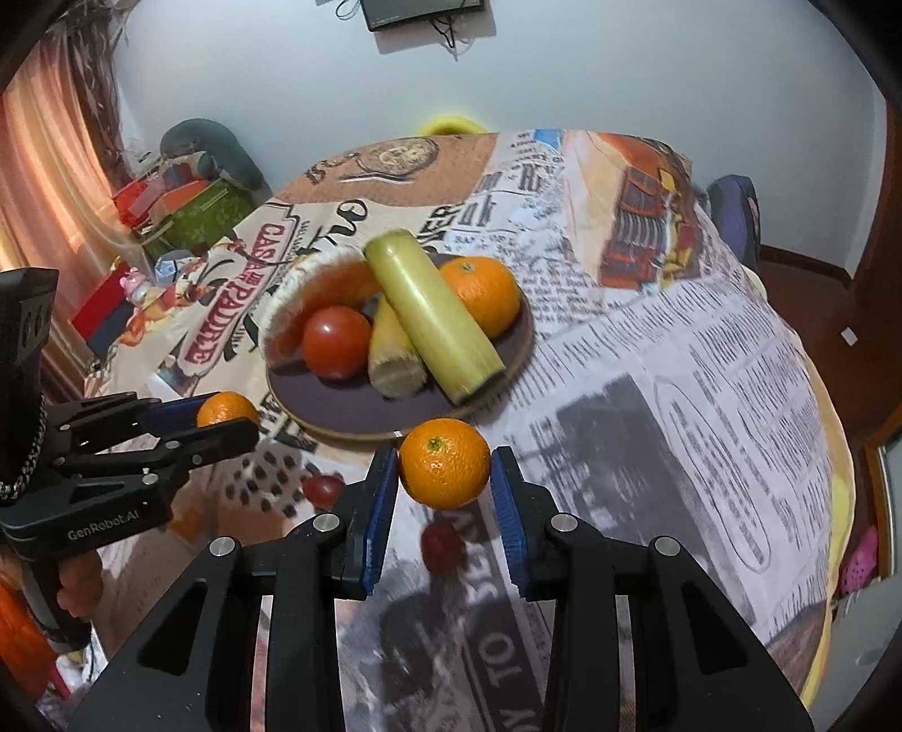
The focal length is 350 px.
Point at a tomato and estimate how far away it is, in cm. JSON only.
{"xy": [336, 334], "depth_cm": 20.5}
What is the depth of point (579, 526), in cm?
7.4
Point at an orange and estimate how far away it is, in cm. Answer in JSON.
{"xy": [443, 456], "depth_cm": 11.3}
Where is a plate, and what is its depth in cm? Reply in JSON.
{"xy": [349, 410], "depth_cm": 21.0}
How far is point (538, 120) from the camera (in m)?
0.950
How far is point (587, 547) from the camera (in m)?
0.066
